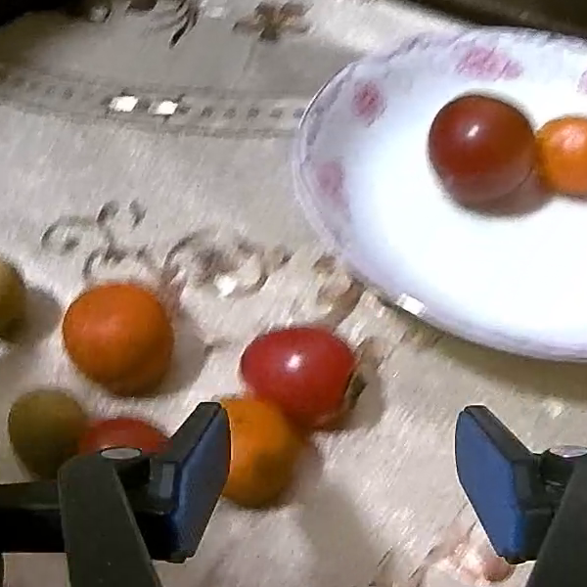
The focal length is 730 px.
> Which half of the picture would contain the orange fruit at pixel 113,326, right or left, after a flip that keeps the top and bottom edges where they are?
right
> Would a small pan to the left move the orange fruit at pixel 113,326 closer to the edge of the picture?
no
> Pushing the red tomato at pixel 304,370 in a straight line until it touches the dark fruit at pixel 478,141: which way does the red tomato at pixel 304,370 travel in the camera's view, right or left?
right
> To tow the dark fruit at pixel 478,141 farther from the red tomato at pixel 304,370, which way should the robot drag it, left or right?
right
